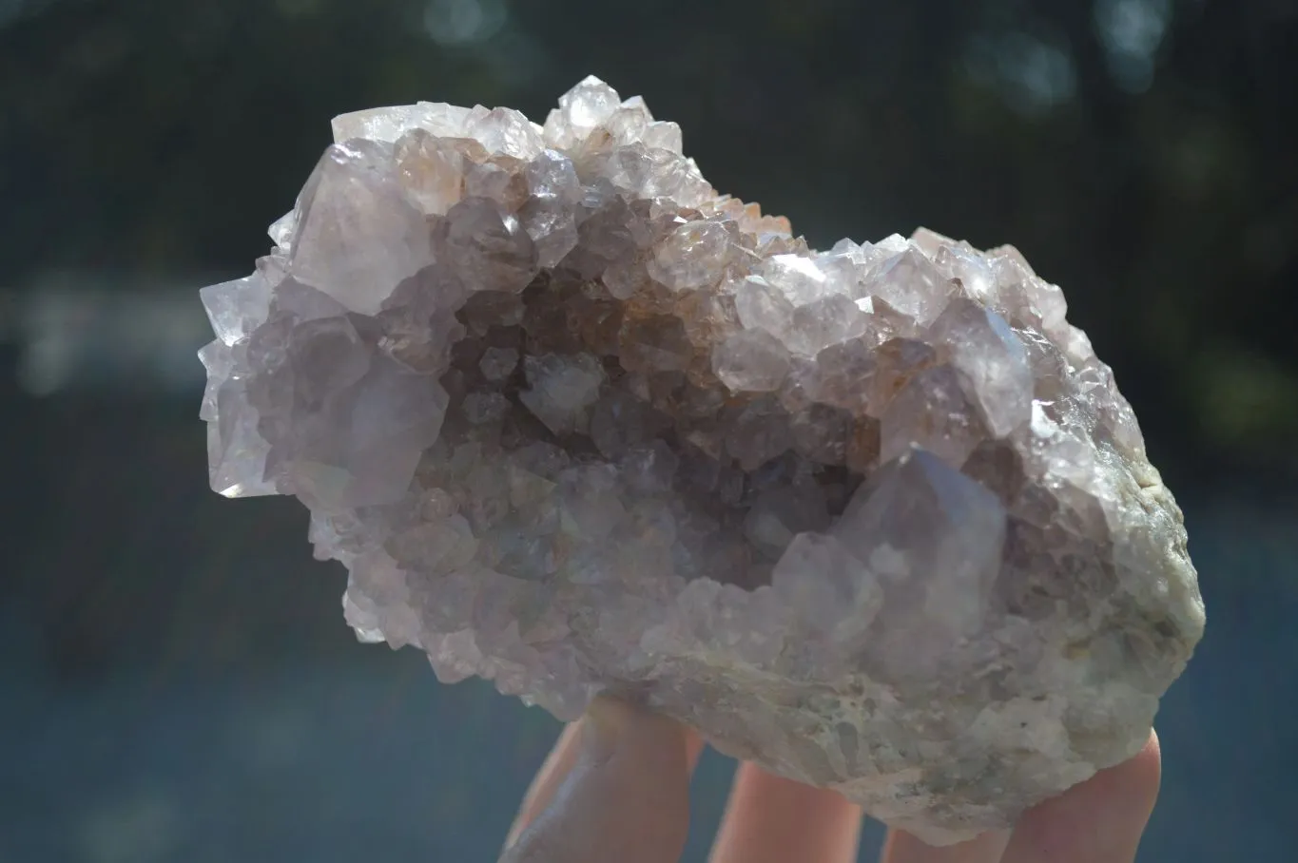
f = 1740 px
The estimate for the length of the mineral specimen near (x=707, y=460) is 4.5 inches.
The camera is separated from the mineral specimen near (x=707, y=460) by 7.7 inches.
